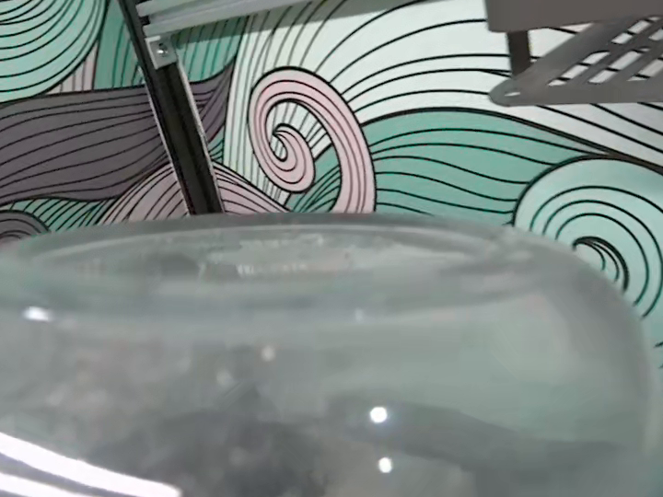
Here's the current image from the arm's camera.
Can you tell how far point <332, 147> is from the camera (centimeters)?
=> approx. 55.6 cm
Point <591, 213> is how far from the camera (centimeters)?
=> approx. 41.7 cm
From the camera, how far is point <414, 89> (centimeters)?
=> approx. 47.7 cm
Could you estimate how far point <529, 152> is from the camera (centimeters)?
=> approx. 43.4 cm
Compute the depth difference, point <160, 3> minus point <560, 134>. I need it in centimeters.
=> approx. 18.2 cm
What is the depth value of point <321, 123> (centimeters)?
=> approx. 55.4 cm
Calculate the distance from point <529, 152> to point <332, 147>. I need it in centimeters.
=> approx. 18.0 cm
How far from point <160, 3> is point <414, 89> (centimeters)?
=> approx. 27.9 cm
